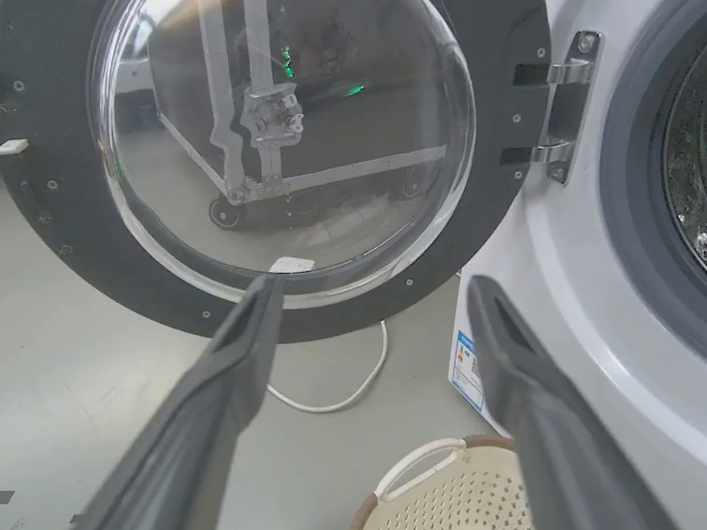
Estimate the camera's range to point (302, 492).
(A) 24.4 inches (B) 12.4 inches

(A) 24.4 inches

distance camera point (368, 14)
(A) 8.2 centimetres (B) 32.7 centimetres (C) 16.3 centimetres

(B) 32.7 centimetres

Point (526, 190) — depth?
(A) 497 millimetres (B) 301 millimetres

(A) 497 millimetres

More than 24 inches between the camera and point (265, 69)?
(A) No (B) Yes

(A) No

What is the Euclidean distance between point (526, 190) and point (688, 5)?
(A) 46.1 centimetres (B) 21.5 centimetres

(B) 21.5 centimetres

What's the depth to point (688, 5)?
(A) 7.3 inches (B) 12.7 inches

(B) 12.7 inches

